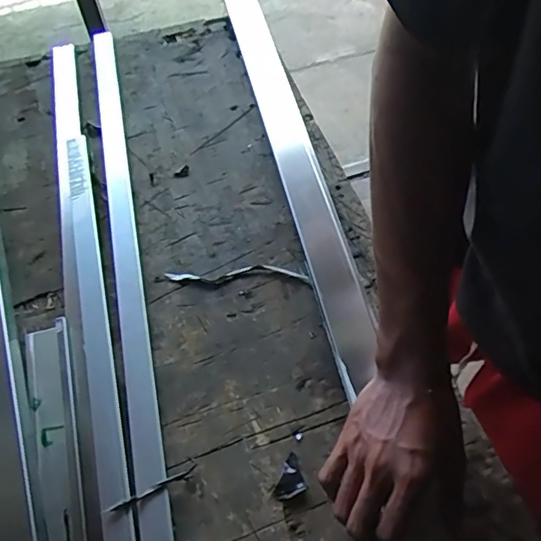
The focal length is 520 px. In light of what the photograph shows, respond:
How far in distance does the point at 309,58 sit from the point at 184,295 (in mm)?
1975

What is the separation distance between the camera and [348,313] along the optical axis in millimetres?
683

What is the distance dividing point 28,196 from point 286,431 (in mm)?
432

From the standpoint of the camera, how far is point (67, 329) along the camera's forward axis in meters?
0.523

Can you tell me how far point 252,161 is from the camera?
658 mm

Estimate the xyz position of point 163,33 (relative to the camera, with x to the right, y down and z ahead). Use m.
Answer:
(-0.159, -0.354, 0.787)

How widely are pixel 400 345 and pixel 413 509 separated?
11.9 centimetres

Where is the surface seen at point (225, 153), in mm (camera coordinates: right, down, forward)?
(-58, -150, 669)

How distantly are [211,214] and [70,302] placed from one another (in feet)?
0.606

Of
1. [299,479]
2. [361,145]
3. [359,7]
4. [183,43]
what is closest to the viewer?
[299,479]

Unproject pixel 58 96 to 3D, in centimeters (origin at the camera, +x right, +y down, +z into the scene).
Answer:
(-29.6, -24.4, 73.9)

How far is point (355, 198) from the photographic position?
24.22 inches

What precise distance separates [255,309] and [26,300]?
25.1 centimetres

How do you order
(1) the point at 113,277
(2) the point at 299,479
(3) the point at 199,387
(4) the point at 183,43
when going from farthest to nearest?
(4) the point at 183,43
(1) the point at 113,277
(3) the point at 199,387
(2) the point at 299,479

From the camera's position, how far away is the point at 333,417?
0.480 m

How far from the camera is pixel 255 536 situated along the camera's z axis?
42.9 cm

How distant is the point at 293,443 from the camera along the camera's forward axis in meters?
0.468

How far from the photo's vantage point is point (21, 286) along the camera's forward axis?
58.2cm

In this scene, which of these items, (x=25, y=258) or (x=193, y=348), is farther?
(x=25, y=258)

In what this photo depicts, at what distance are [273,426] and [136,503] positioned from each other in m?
0.133

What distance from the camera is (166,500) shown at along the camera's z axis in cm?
43.8

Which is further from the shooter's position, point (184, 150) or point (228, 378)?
point (184, 150)

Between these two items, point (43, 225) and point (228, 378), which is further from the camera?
point (43, 225)
